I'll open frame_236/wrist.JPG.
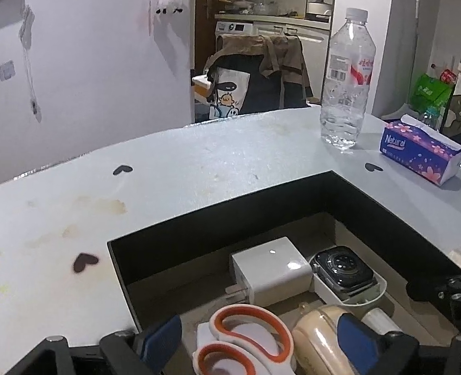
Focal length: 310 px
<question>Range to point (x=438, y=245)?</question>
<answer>I'd estimate 28.2 centimeters.</answer>
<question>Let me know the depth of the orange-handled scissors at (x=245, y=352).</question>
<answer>I'd estimate 15.9 centimeters.</answer>
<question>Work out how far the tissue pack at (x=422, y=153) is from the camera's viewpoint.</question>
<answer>It's 39.5 centimeters away.</answer>
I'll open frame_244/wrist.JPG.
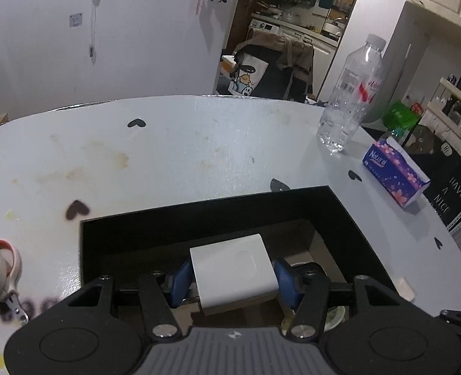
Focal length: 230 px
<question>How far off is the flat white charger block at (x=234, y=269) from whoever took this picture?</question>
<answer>Close to 12.1 centimeters.</answer>
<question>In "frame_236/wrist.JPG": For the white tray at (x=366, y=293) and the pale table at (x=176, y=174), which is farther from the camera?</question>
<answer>The pale table is more distant.</answer>
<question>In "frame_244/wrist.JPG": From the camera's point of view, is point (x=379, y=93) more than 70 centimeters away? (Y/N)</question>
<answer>Y</answer>
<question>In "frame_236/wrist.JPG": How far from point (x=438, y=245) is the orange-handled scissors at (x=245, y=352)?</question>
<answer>The distance is about 25.1 centimeters.</answer>
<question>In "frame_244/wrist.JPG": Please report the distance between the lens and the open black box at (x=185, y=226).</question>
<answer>Roughly 16.2 centimeters.</answer>
